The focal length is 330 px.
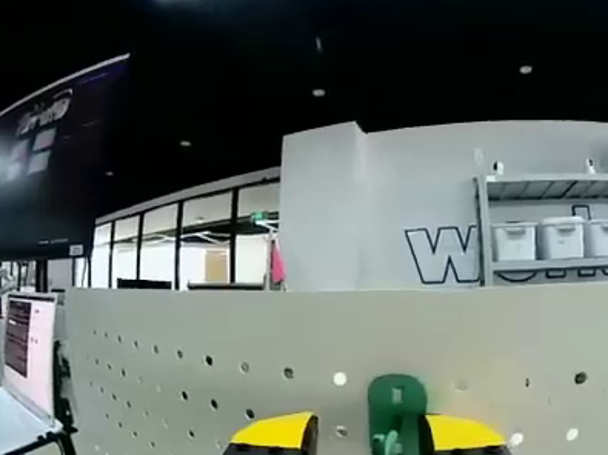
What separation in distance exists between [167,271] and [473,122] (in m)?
4.210

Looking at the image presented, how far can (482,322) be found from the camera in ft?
0.348

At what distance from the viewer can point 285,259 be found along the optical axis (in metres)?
2.848

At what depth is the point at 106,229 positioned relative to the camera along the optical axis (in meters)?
5.174

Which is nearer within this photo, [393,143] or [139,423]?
[139,423]

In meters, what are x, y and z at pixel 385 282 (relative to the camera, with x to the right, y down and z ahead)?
(0.658, 0.442, 2.553)

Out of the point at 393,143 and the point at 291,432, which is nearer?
the point at 291,432

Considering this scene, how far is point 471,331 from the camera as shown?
107mm

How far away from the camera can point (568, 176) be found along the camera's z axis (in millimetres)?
1599

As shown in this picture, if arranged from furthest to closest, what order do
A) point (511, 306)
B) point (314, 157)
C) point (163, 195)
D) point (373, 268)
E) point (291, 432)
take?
point (163, 195)
point (314, 157)
point (373, 268)
point (511, 306)
point (291, 432)

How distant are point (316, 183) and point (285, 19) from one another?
4.702ft

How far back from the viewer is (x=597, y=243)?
140.7 cm

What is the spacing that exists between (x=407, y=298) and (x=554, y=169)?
2.716 m

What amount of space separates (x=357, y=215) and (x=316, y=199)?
0.402 m

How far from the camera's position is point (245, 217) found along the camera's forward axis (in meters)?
3.850

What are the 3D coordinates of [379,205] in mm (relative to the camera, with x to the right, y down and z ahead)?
(629, -192, 2685)

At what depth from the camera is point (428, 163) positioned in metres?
2.541
